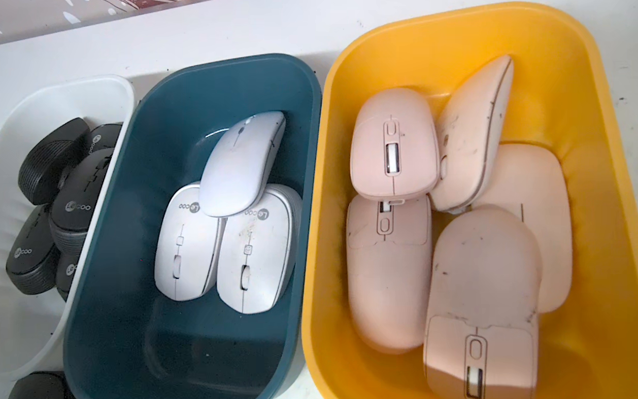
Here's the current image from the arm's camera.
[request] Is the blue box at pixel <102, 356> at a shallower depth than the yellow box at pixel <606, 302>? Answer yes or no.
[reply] No
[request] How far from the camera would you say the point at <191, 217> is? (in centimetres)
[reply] About 28.0 centimetres.
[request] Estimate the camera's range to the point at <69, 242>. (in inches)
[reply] Somewhere near 10.9 inches.
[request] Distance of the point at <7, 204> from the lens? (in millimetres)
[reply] It's roughly 345 millimetres from the lens.
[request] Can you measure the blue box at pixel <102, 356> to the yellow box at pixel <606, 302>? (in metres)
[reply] About 0.313 metres.
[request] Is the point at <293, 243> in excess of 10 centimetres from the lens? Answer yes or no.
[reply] Yes
